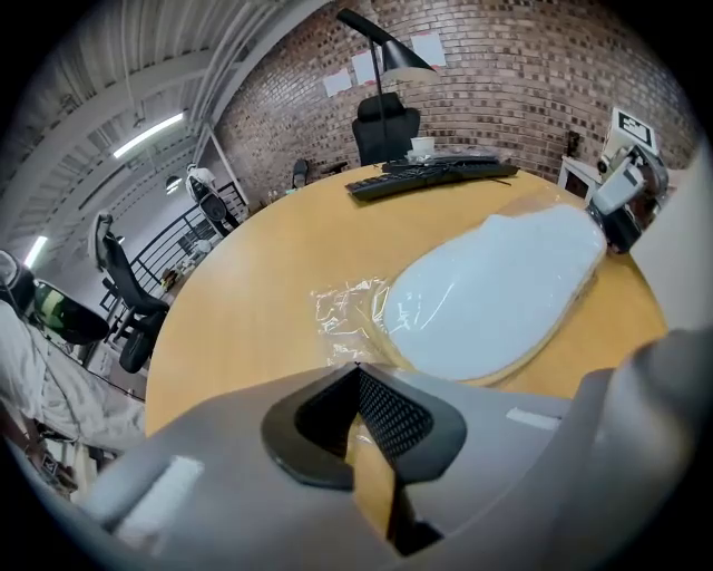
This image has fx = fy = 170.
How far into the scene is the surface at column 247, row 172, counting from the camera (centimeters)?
280
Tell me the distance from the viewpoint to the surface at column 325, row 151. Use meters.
1.71
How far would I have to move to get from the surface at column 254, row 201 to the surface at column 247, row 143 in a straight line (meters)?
1.51
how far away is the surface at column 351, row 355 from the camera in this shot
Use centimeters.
12
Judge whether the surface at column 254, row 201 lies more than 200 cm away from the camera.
yep
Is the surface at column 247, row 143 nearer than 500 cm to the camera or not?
yep
